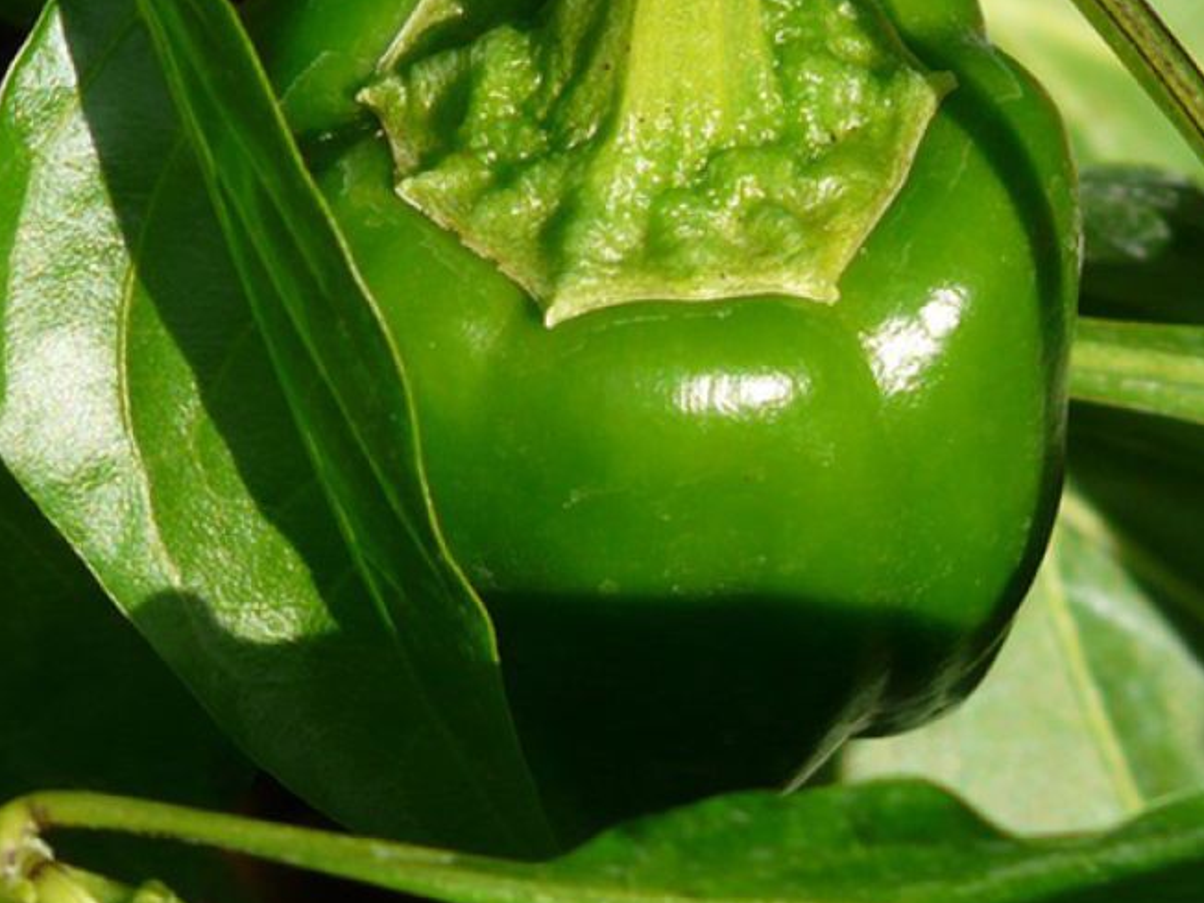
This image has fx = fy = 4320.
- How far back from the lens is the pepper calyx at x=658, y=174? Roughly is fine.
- Looking through the camera, the pepper calyx at x=658, y=174 is about 37 cm away.
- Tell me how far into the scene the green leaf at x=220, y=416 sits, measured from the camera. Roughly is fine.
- In this image, the depth of the green leaf at x=220, y=416 is roughly 36 cm.
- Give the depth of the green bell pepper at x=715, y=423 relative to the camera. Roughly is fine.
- The camera's distance to the green bell pepper at x=715, y=423 comes out to 36 cm.
